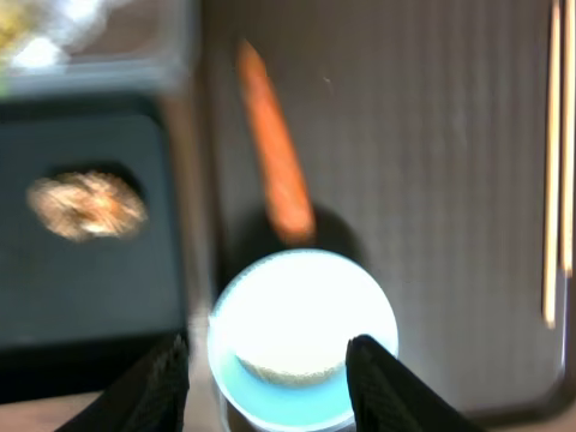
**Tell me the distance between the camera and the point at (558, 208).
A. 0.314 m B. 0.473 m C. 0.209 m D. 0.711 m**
A. 0.314 m

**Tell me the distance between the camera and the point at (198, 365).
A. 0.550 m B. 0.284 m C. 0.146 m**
B. 0.284 m

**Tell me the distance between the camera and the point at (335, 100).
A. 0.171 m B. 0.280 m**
B. 0.280 m

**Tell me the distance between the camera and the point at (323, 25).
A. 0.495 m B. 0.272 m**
B. 0.272 m

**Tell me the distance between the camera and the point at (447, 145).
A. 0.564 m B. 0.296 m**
B. 0.296 m

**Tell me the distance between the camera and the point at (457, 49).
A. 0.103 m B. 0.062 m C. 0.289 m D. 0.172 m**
C. 0.289 m

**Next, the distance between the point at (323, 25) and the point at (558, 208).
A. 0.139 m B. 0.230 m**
B. 0.230 m

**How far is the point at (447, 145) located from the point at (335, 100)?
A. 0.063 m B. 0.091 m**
B. 0.091 m

